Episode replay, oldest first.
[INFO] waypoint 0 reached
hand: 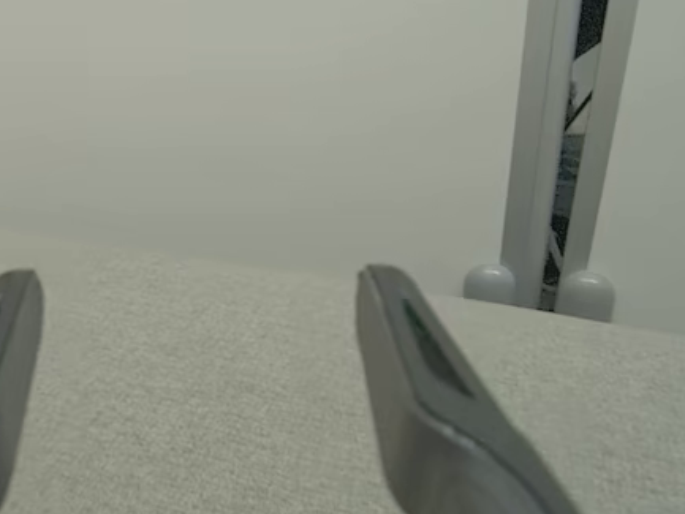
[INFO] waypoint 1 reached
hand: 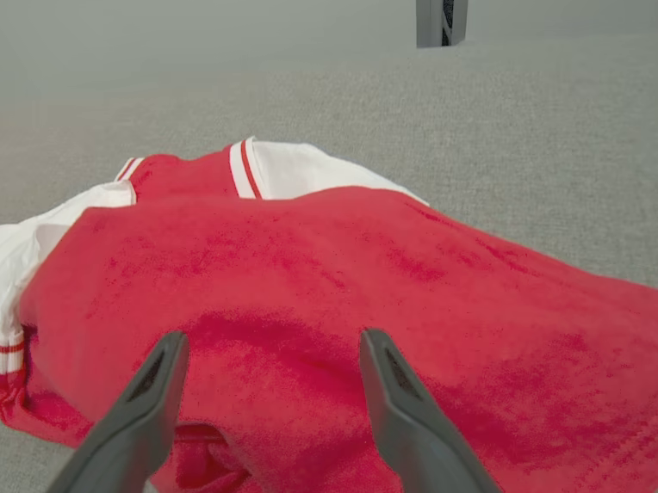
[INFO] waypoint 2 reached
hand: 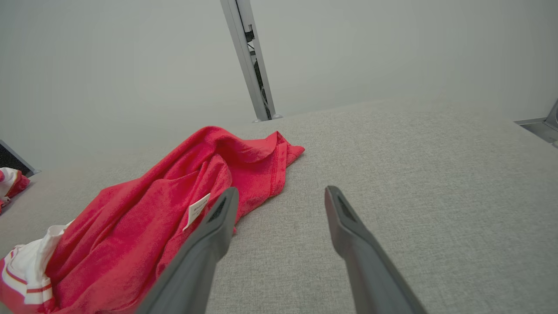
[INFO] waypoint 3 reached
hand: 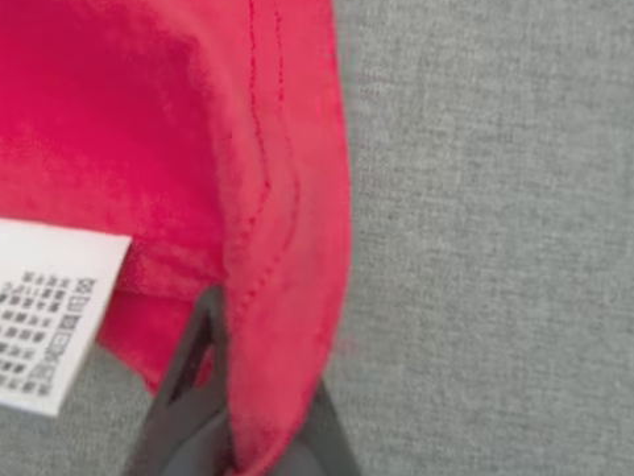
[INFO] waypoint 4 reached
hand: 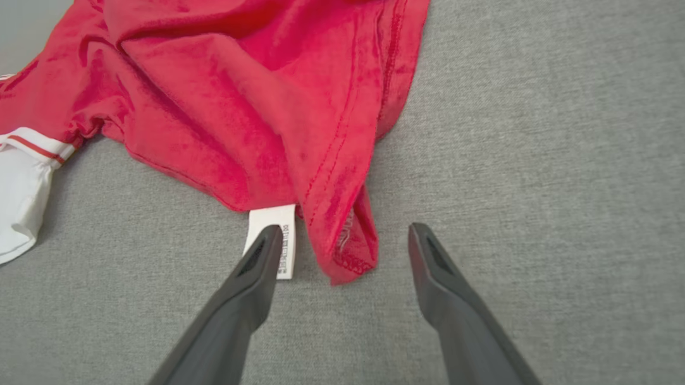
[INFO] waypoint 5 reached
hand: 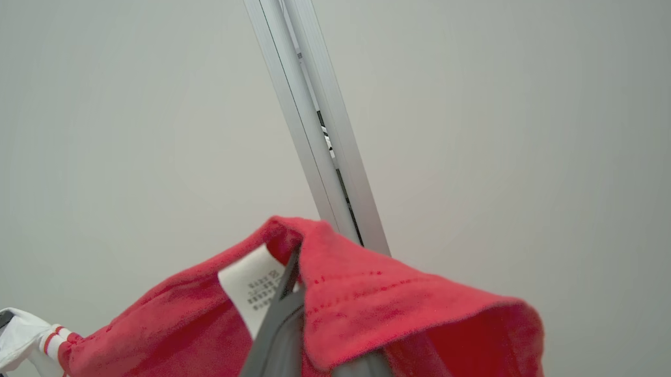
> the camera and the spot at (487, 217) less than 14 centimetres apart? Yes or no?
No.
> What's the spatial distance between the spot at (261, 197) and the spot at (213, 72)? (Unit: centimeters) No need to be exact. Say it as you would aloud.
Sixteen centimetres.
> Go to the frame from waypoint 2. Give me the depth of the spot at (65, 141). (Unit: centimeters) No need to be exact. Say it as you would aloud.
Seventy-six centimetres.
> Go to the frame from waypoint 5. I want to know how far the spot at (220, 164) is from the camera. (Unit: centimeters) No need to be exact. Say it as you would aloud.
Forty-two centimetres.
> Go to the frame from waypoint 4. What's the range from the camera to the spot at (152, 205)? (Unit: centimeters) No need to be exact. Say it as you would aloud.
Seventeen centimetres.
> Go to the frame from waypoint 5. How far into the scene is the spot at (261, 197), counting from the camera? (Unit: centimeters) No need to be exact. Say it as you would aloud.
Forty-two centimetres.
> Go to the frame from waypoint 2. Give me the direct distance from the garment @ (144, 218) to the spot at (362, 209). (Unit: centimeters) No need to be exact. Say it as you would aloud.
Twenty-one centimetres.
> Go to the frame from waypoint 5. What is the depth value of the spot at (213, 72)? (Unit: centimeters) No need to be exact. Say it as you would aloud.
Thirty-eight centimetres.
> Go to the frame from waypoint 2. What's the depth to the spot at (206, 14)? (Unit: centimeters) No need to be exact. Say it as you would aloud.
Fifty-four centimetres.
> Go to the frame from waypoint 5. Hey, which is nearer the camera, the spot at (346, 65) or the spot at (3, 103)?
The spot at (346, 65).
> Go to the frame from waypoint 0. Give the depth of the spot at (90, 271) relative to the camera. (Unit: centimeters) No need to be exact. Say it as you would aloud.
Thirty-nine centimetres.
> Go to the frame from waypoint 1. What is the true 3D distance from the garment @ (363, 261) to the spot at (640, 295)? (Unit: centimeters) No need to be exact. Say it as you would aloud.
Ten centimetres.
